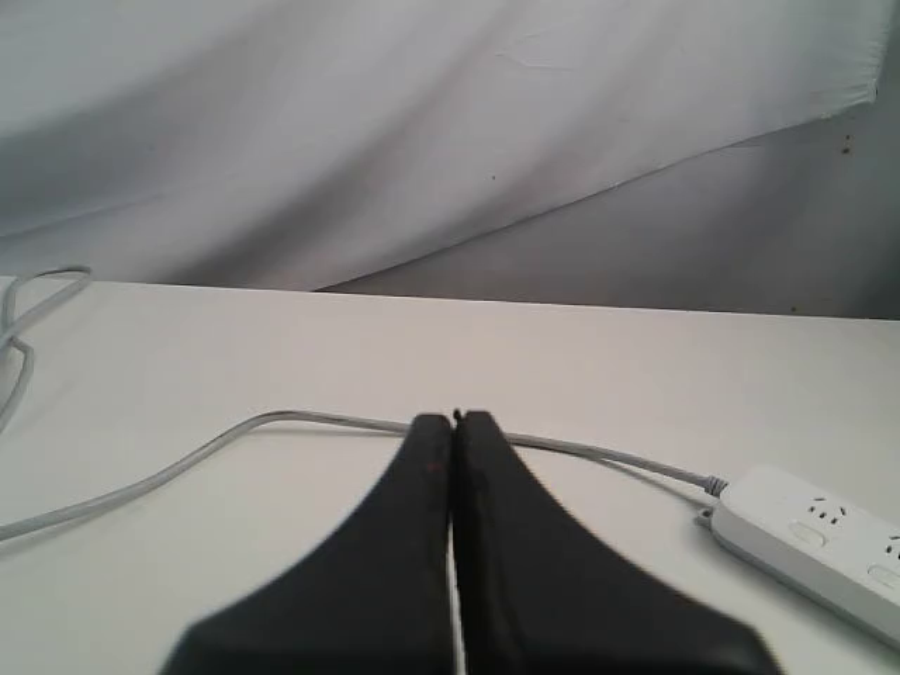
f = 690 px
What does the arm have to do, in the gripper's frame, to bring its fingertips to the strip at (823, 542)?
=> 202 millimeters right, then 181 millimeters down, then 209 millimeters forward
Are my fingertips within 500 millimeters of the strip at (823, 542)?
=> yes
